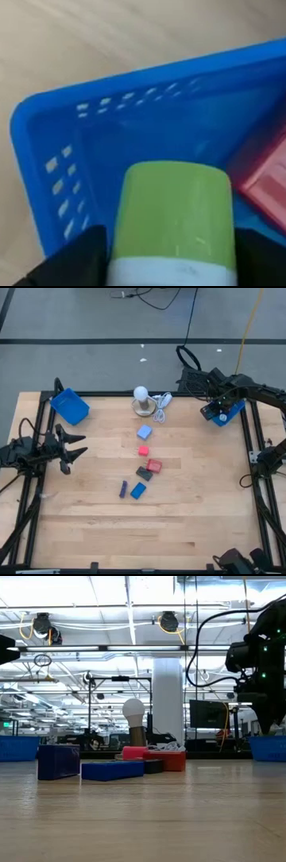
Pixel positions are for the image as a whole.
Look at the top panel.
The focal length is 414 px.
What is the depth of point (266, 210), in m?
0.143
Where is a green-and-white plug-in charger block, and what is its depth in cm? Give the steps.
Pixel: (171, 244)
Endpoints: (109, 271), (237, 284)
Size in the image = √((237 − 109)² + (284 − 271)²) = 129 px
True size ≈ 2.6 cm
Distance = focal length × true size ÷ size in the image = 414 × 2.6 ÷ 129 = 8.3 cm
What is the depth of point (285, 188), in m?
0.142
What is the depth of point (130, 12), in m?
0.158
